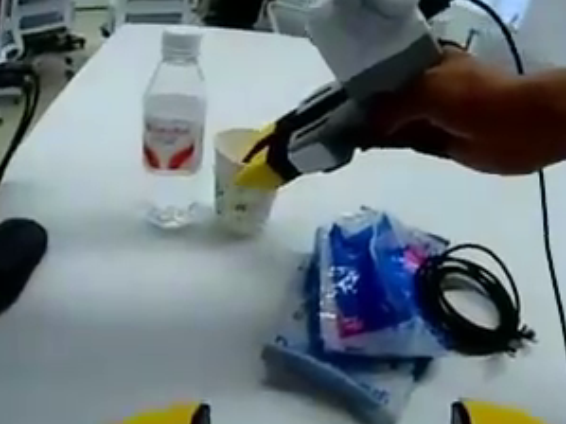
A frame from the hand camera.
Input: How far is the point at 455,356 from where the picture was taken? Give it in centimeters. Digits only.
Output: 29.0
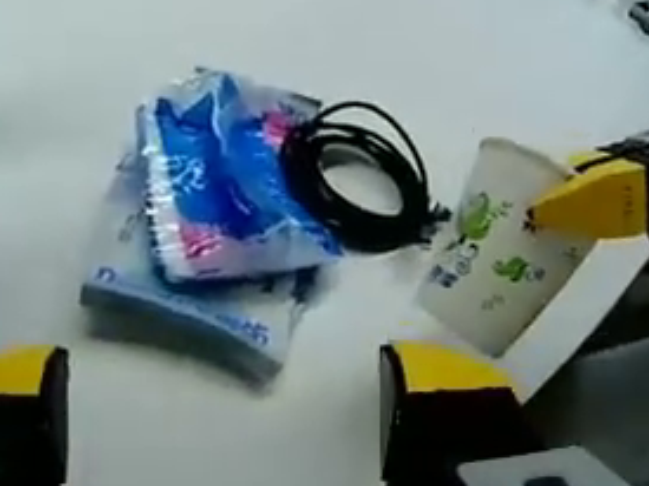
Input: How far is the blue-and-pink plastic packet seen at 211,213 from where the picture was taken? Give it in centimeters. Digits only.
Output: 26.9
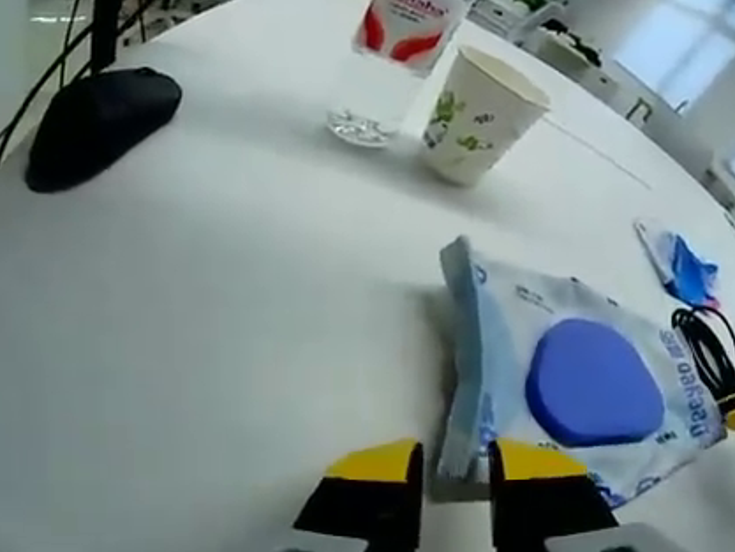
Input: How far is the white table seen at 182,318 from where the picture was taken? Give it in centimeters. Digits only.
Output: 12.9
